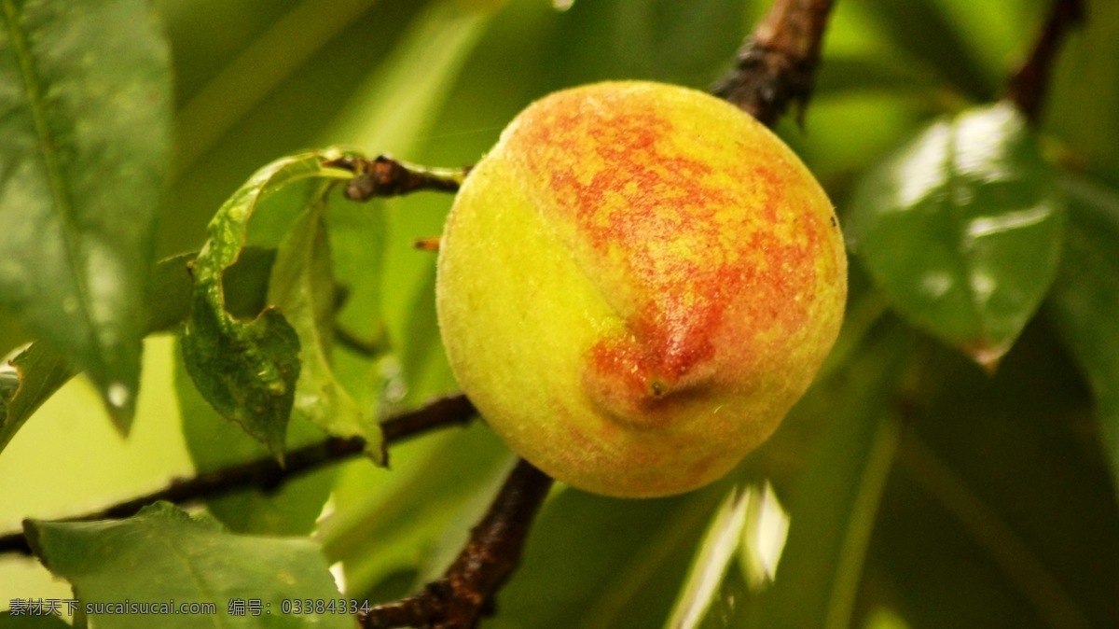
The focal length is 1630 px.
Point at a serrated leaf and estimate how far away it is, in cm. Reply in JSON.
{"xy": [265, 338], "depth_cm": 22.8}
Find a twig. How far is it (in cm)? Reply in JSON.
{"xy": [395, 177], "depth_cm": 24.7}
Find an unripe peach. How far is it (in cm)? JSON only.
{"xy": [638, 286], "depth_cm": 21.7}
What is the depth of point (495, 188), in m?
0.235
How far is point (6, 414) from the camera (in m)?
0.226
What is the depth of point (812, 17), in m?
0.294
